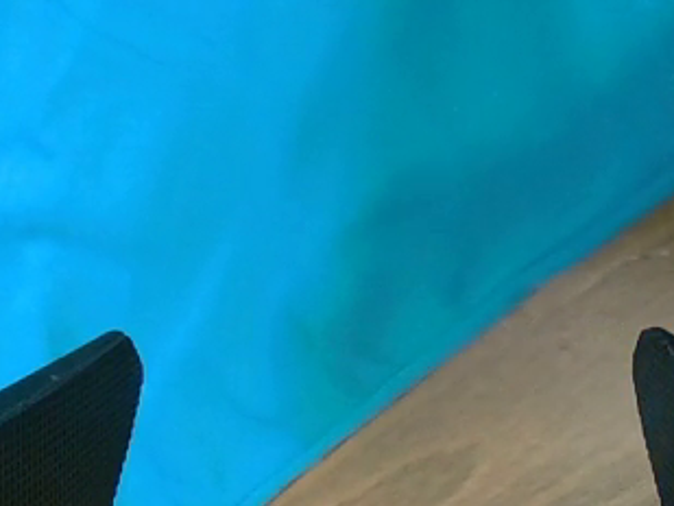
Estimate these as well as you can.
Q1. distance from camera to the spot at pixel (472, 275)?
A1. 18.6cm

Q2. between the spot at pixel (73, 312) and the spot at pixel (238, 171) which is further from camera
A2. the spot at pixel (73, 312)

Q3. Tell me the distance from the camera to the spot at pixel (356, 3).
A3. 18.0cm

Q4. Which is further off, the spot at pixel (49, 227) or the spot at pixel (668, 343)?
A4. the spot at pixel (49, 227)

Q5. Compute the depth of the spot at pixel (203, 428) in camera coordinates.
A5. 25.3cm

